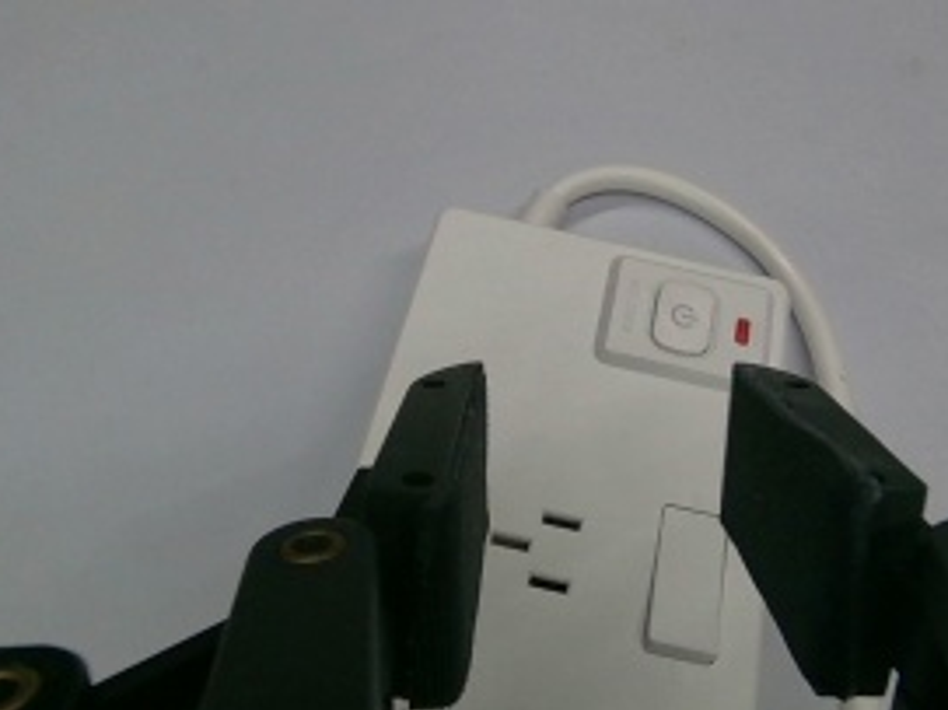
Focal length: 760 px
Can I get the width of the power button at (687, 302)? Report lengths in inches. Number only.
0.5

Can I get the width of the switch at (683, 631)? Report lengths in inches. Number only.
0.5

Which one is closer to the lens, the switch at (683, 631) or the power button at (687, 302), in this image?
switch

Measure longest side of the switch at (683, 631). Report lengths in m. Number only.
0.029

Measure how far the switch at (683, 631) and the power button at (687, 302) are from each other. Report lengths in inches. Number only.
2.9

